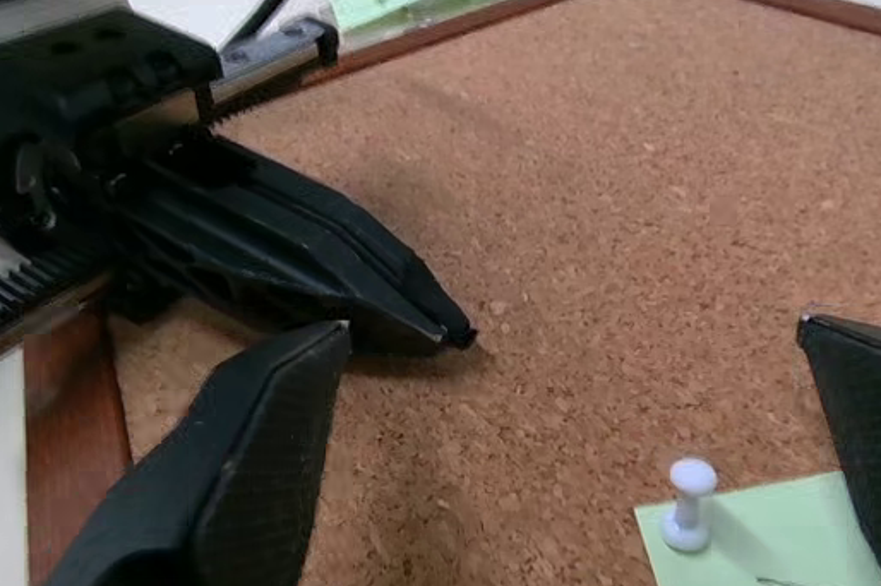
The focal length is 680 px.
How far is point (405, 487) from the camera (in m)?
0.120
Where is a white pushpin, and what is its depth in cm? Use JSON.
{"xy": [688, 504], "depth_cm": 10.2}
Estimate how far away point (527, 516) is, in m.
0.113
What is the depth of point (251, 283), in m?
0.129
